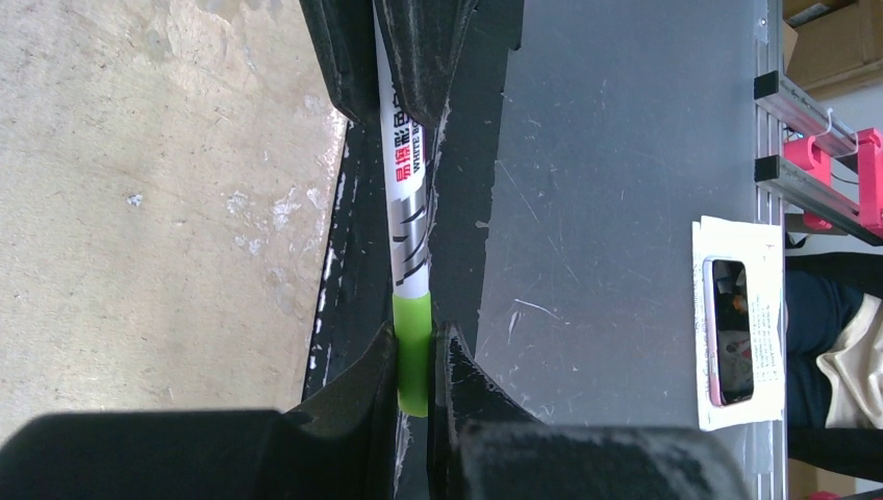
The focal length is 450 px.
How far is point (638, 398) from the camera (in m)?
0.40
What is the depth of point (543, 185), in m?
0.35
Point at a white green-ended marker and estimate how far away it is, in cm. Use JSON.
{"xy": [400, 129], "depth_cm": 10.3}
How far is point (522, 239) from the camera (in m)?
0.34
